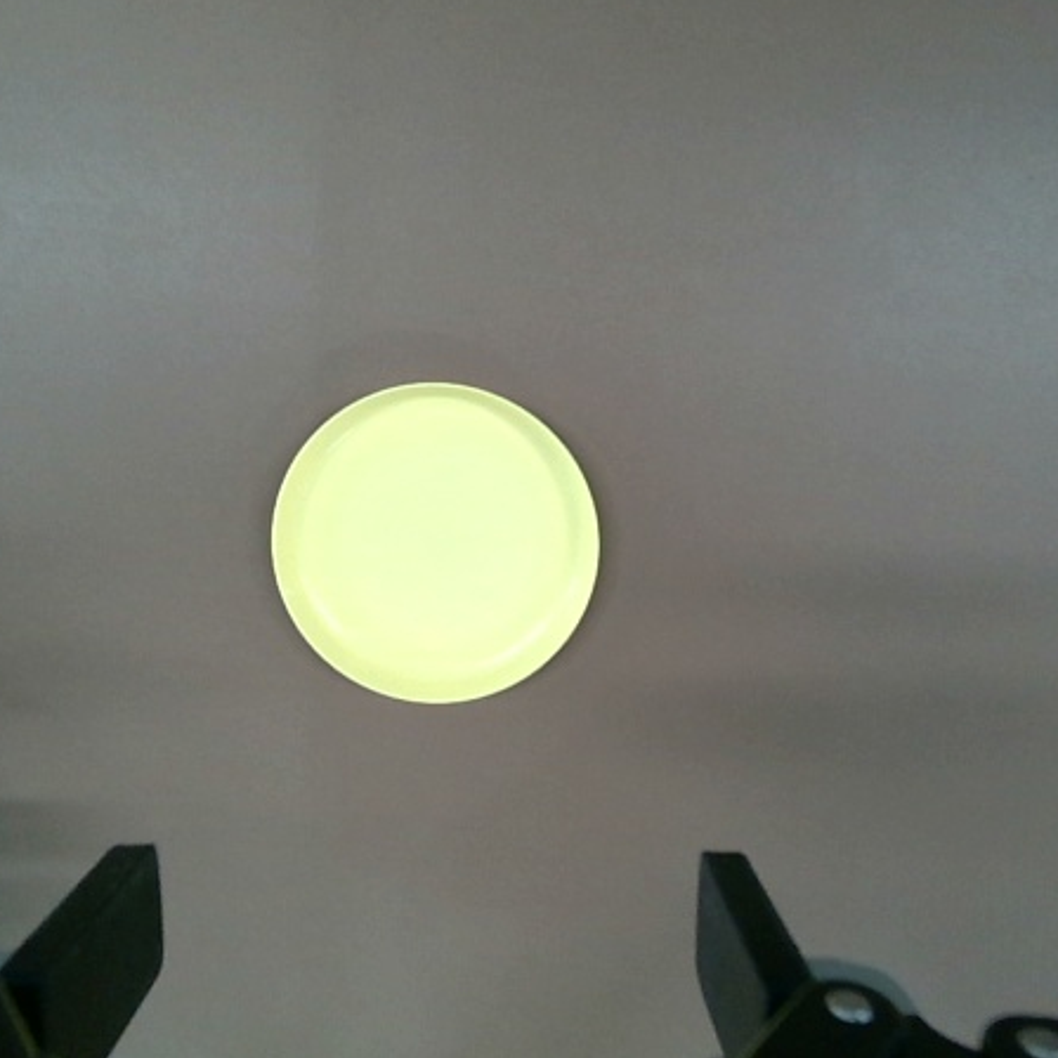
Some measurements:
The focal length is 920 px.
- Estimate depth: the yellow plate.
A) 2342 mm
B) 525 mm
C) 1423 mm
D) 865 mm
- B) 525 mm
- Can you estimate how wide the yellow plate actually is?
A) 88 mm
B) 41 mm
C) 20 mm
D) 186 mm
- D) 186 mm
